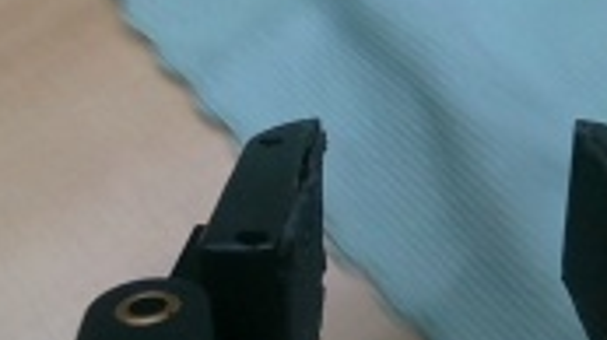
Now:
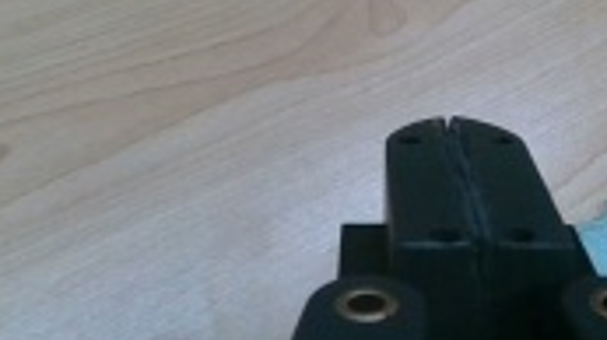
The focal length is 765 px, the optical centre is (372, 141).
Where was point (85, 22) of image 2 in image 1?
out of view
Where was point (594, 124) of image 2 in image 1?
out of view
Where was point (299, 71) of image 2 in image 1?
out of view
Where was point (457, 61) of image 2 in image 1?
out of view
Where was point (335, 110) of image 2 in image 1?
out of view
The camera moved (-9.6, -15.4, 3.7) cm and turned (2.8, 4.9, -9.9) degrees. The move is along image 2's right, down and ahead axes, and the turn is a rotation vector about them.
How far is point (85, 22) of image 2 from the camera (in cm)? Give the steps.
Match in image 1: out of view, so can't triangulate
Depth ≈ 20.2 cm
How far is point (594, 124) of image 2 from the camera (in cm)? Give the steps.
Match in image 1: out of view, so can't triangulate
Depth ≈ 20.9 cm
